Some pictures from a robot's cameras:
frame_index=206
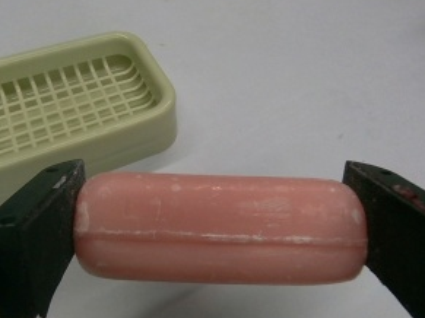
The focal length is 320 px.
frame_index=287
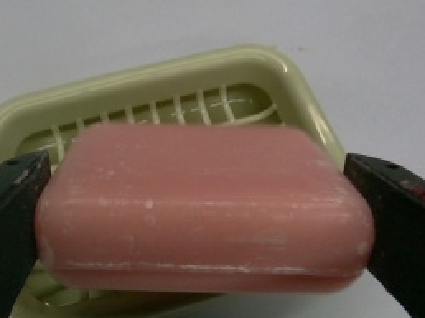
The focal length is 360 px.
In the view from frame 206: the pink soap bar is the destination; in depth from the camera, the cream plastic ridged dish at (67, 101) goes closer
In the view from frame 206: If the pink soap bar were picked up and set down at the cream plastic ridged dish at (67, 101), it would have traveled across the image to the left.
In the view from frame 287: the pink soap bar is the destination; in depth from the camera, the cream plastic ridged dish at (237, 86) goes closer
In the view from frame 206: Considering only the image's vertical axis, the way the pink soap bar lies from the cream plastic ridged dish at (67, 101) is down.
